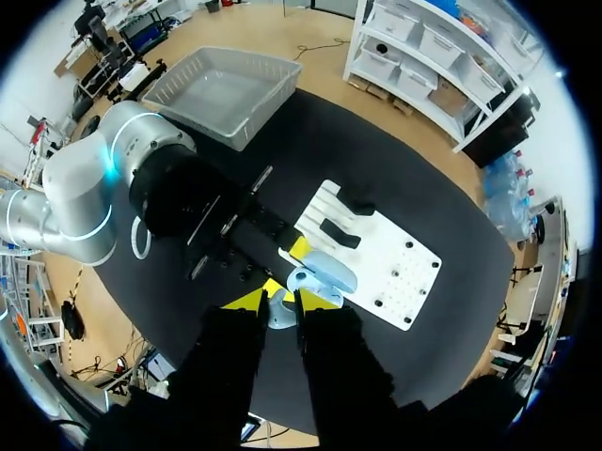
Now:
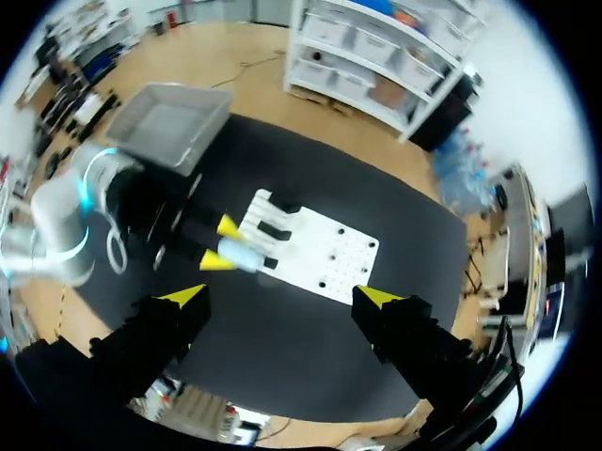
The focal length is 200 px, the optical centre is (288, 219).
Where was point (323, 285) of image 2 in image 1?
[379, 303]
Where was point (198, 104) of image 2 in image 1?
[259, 74]
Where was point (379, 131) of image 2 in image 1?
[436, 136]
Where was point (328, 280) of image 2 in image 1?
[385, 298]
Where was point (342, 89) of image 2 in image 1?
[404, 87]
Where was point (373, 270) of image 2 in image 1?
[431, 292]
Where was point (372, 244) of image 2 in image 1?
[435, 264]
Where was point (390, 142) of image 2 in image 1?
[446, 150]
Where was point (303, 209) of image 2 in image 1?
[375, 213]
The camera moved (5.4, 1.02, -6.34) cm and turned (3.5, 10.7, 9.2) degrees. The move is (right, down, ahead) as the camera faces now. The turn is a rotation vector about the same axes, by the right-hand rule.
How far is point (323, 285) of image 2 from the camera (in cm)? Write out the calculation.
Same point in image 1: (379, 303)
Lens distortion: too large to triangulate
Depth by eye ~ 37.2 cm
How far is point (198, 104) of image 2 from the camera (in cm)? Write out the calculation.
Same point in image 1: (259, 74)
Lens distortion: too large to triangulate
Depth by eye ~ 45.8 cm
